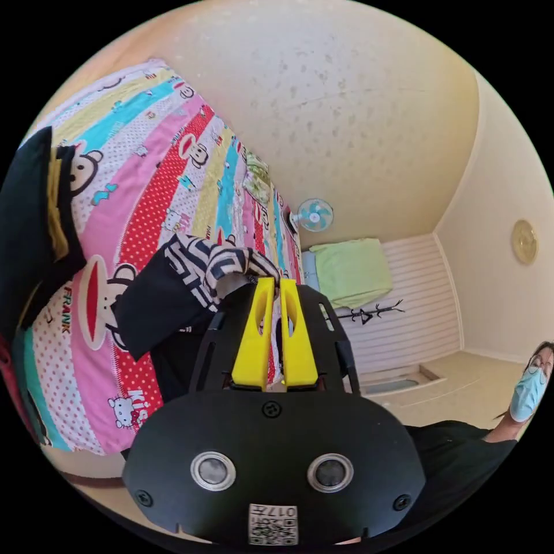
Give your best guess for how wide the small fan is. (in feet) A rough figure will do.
1 foot.

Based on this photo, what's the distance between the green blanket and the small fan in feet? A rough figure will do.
4 feet.

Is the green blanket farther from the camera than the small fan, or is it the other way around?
The green blanket.

